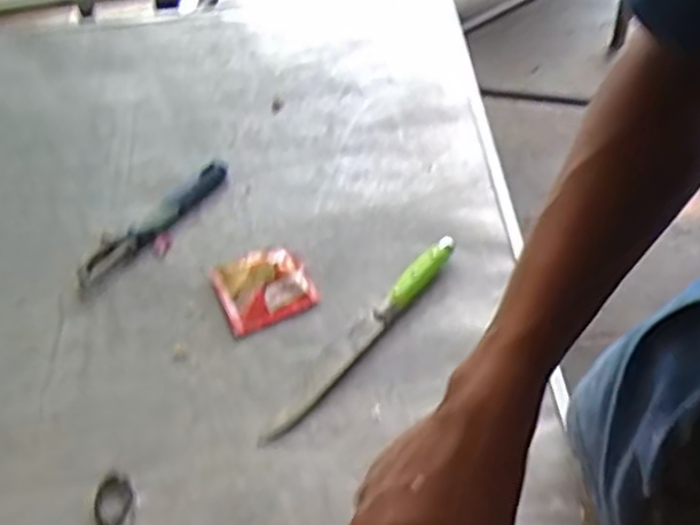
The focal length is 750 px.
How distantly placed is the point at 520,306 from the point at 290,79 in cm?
57.5

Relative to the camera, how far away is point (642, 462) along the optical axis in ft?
1.389

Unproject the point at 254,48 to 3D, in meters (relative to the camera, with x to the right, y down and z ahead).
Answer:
(-0.113, -0.254, 0.897)

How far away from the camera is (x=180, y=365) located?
0.640 m

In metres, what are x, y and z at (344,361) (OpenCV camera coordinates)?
(-0.005, 0.083, 0.633)

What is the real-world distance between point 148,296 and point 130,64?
340mm

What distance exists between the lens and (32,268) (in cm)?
73.9

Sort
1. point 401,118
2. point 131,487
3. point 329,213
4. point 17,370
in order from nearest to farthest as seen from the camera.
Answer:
1. point 131,487
2. point 17,370
3. point 329,213
4. point 401,118

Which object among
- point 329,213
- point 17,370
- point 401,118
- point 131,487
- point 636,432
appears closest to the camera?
point 636,432

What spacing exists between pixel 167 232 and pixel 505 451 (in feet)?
1.477

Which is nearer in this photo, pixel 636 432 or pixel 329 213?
pixel 636 432

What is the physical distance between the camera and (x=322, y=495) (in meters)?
0.558

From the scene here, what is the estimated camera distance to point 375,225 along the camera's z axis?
0.730 meters

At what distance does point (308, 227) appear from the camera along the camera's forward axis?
2.407 ft

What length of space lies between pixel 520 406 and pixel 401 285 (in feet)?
0.978

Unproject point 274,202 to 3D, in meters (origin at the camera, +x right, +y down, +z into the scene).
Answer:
(-0.076, -0.061, 0.762)

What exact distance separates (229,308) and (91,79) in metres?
0.366

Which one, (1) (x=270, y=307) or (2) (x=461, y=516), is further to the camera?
(1) (x=270, y=307)

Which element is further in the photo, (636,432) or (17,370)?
(17,370)

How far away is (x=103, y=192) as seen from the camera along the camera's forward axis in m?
0.775

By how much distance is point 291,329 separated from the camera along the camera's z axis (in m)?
0.663

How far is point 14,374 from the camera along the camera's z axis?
63.9 cm

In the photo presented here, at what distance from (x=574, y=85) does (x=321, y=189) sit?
1561 mm
